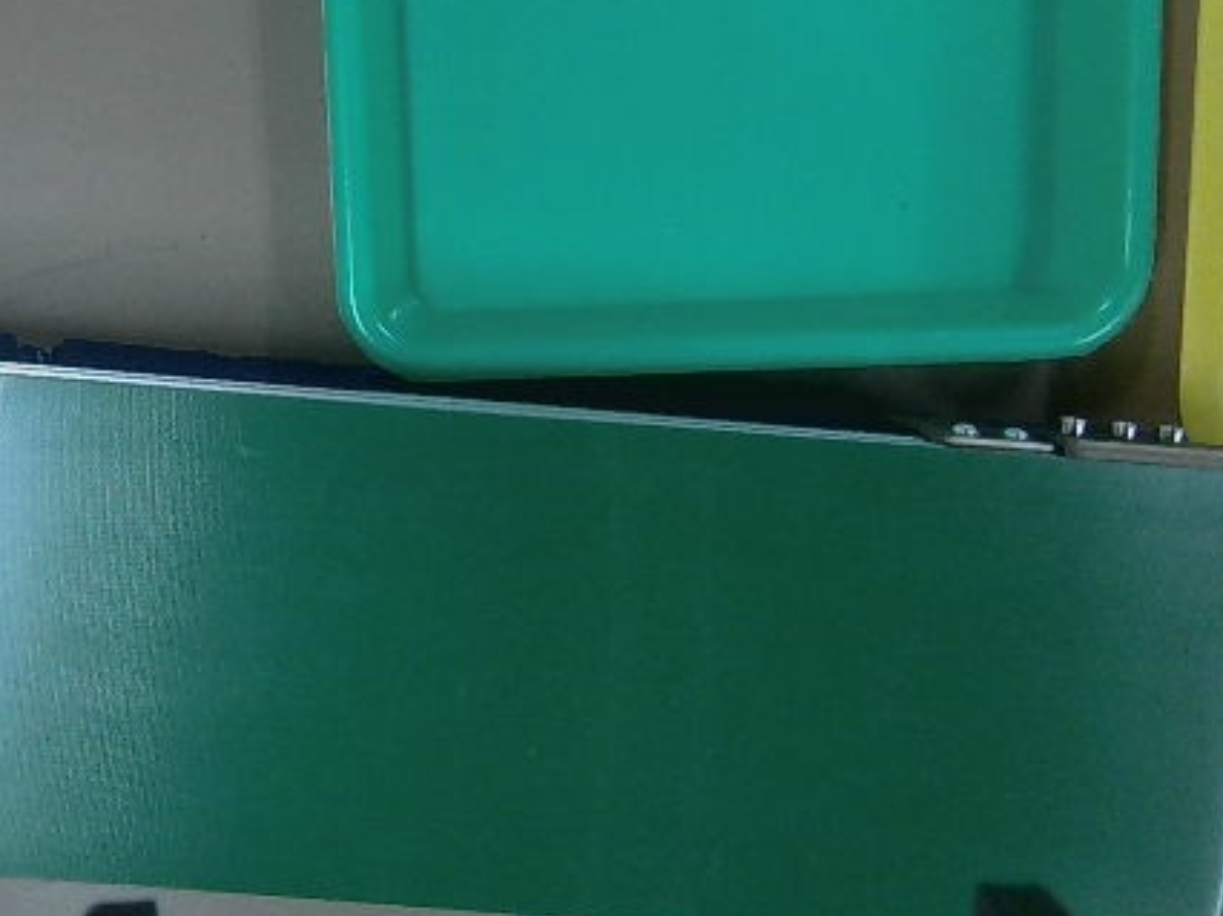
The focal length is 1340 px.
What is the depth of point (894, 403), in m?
0.443
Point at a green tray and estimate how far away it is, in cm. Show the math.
Location: (736, 61)
Endpoints: (328, 64), (1155, 64)
Size in the image = 1155 - 328 = 827 px
Real size ~ 24.9 cm
Distance = focal length * real size / size in the image = 1340 * 24.9 / 827 = 40.3 cm
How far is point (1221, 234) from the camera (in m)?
0.408
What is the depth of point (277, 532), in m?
0.380
